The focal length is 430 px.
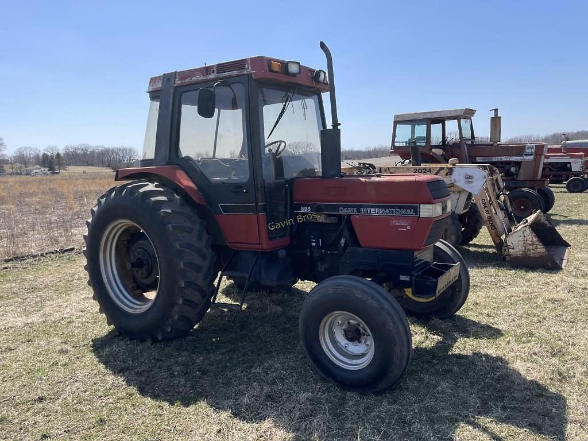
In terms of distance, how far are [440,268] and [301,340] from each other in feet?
5.12

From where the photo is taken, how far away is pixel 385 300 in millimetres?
3014

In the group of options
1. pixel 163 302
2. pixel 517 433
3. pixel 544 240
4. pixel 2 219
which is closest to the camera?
pixel 517 433

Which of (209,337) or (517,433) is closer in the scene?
(517,433)

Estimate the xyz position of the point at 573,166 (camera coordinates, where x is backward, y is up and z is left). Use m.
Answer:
(-15.30, 1.91, -9.87)

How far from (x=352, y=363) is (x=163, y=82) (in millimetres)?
2981

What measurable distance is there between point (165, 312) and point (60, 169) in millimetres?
66610

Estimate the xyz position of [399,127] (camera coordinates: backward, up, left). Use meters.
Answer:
(-10.52, 2.26, -2.57)

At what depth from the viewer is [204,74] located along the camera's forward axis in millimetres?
3781

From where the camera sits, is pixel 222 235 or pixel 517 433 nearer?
pixel 517 433

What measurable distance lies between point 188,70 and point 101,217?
158cm

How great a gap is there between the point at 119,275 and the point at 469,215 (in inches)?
230

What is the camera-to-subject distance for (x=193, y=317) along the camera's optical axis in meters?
3.70

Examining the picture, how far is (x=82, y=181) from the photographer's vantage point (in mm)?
29672

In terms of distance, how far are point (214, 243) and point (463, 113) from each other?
791 cm

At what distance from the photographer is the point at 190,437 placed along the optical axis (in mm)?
2691

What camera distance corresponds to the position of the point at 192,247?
3615 millimetres

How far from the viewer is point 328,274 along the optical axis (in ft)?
13.0

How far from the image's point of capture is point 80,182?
2778 cm

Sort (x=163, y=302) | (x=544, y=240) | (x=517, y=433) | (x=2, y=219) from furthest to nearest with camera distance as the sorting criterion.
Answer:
(x=2, y=219)
(x=544, y=240)
(x=163, y=302)
(x=517, y=433)

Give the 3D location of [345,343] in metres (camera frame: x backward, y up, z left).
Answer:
(-3.29, -0.93, -0.39)

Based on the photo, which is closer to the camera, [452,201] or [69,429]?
[69,429]

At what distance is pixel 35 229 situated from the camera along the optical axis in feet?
31.6
